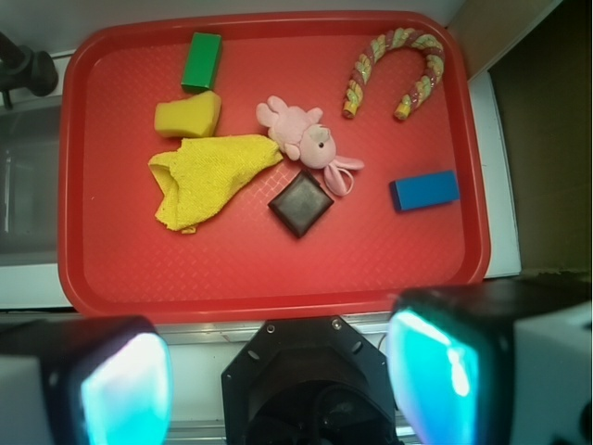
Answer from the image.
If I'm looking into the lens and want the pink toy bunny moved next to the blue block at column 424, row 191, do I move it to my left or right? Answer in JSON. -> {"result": "left"}
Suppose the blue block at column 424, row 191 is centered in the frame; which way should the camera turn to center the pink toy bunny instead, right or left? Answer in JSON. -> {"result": "left"}
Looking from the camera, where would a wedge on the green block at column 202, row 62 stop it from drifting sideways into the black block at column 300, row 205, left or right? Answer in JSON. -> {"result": "right"}
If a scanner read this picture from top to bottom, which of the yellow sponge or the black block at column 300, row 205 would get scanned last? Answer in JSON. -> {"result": "the black block"}
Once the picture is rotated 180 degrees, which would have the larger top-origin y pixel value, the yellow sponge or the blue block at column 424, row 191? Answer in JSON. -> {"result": "the yellow sponge"}
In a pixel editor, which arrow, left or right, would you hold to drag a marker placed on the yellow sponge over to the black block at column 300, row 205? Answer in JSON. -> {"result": "right"}
